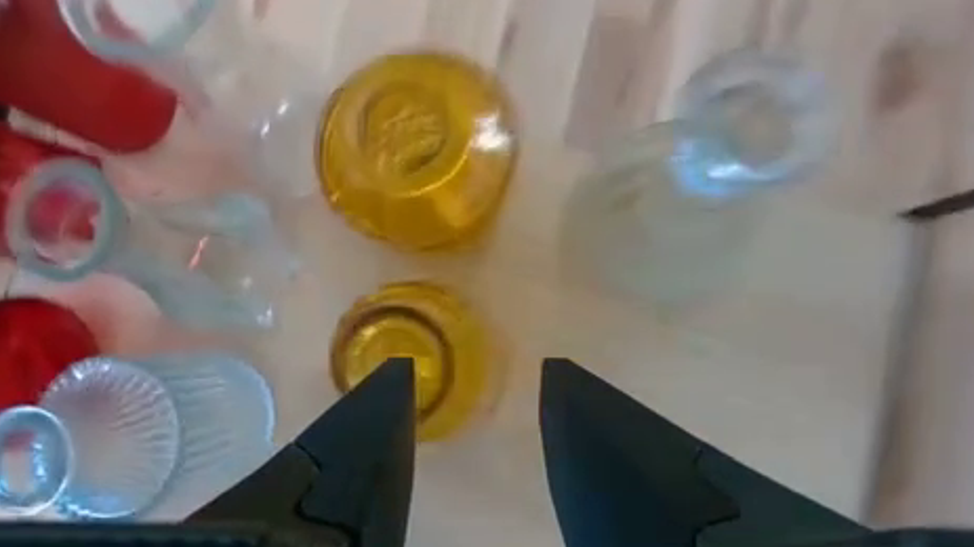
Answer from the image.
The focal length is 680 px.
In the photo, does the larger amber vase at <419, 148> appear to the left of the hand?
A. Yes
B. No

A.

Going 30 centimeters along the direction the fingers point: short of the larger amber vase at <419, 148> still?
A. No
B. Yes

A.

